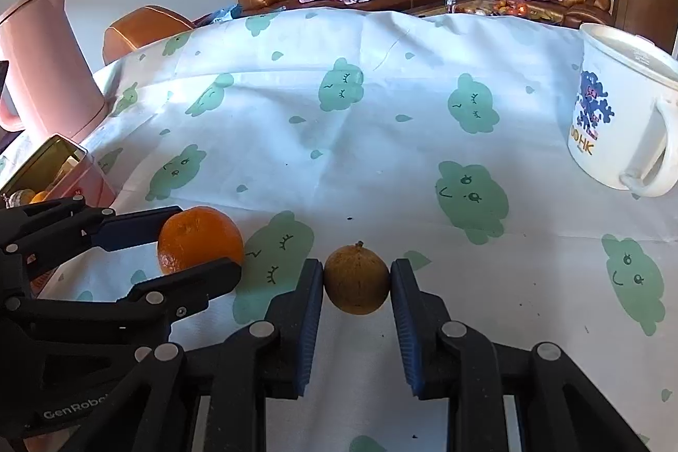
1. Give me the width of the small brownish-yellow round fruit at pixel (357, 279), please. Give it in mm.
Roughly 26 millimetres
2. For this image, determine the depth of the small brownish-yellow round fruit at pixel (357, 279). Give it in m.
Roughly 0.108 metres
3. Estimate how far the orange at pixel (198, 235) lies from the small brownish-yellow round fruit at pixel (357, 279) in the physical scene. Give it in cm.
Roughly 8.1 centimetres
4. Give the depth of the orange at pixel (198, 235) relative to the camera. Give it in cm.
Roughly 13.8 centimetres
